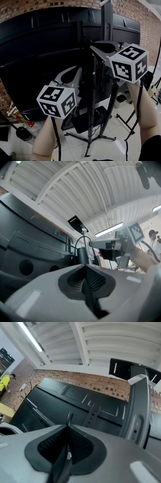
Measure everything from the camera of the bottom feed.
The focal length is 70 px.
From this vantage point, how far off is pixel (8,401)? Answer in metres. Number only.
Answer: 1.62
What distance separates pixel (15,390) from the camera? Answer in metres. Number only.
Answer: 1.79
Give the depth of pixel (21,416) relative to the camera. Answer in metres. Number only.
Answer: 0.33
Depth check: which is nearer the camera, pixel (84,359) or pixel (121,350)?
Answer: pixel (121,350)
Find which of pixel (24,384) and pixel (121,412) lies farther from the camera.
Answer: pixel (24,384)
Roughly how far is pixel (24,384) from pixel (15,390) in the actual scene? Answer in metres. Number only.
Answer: 0.60
